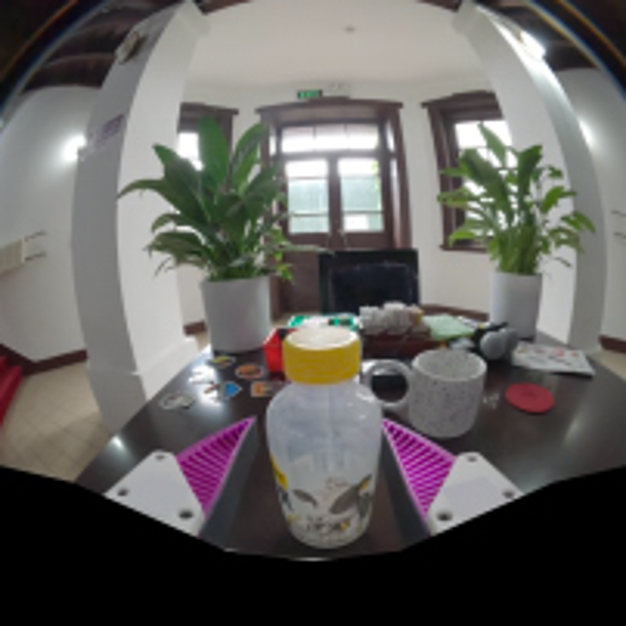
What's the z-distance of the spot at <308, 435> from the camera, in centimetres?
11.8 centimetres
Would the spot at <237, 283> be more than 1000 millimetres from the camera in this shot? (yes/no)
no
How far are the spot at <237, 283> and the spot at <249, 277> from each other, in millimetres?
51 millimetres
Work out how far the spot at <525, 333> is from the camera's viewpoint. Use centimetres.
51.2 centimetres
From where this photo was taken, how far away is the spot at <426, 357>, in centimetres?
31.7 centimetres
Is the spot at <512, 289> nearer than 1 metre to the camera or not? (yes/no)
yes
